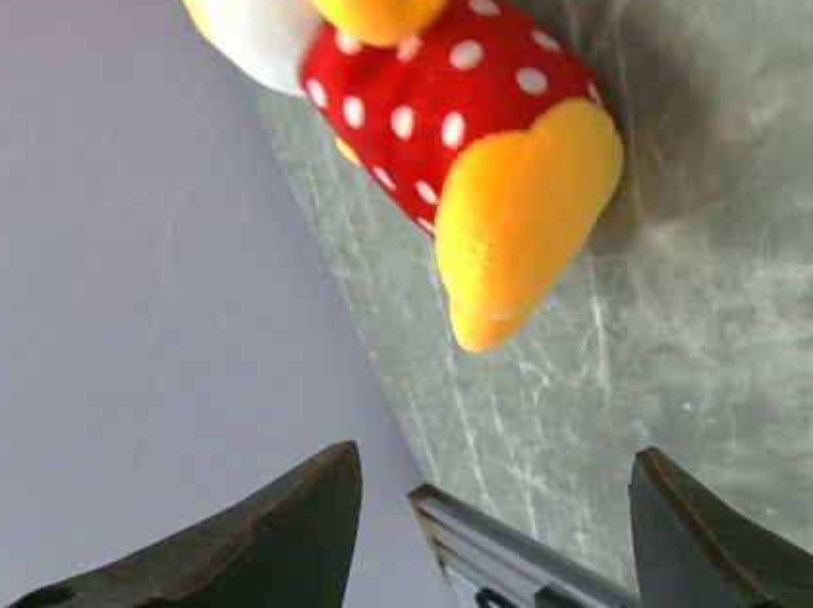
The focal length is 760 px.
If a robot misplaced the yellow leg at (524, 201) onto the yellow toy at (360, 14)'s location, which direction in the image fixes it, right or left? right
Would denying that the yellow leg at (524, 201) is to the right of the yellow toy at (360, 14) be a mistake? yes
